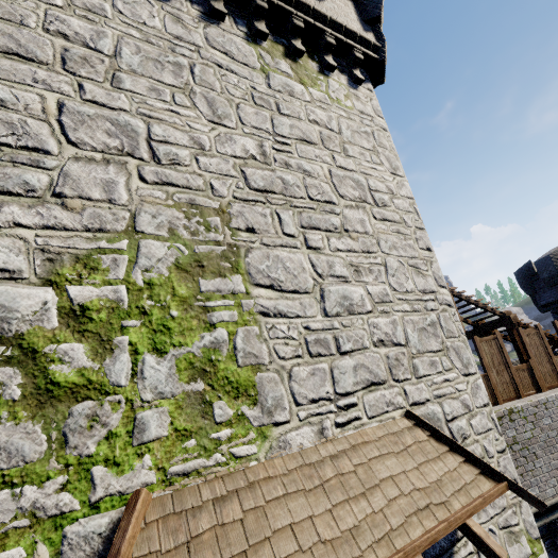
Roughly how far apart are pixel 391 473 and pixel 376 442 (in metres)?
0.46

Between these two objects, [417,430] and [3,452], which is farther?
[417,430]

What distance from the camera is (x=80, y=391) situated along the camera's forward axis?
3.47 metres

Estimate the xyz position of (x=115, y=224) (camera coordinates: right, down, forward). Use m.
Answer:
(-2.05, -0.68, 4.34)

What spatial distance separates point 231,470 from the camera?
3.88 meters

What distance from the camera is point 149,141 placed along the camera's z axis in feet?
16.7

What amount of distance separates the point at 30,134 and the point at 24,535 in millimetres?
4239

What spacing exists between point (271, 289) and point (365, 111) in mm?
6374

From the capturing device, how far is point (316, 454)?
4.41m

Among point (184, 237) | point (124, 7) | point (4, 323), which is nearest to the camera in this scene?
point (4, 323)

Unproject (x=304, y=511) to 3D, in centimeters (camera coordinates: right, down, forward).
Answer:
(29, 261, 374)

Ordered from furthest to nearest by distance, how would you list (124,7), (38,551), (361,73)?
(361,73) → (124,7) → (38,551)

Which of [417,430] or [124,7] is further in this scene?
[124,7]

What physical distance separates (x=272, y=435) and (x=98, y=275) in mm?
2871

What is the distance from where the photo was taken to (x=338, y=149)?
7606 millimetres

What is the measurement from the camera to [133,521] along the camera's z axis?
3.11 metres

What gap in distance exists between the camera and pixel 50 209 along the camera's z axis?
4021 millimetres

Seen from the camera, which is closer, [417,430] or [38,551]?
[38,551]

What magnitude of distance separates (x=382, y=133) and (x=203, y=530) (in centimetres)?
914

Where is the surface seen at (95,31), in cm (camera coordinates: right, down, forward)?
(-282, -380, 539)

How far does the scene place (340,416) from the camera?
492 cm

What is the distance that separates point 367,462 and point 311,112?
22.8ft

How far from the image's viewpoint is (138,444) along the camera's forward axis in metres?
3.54
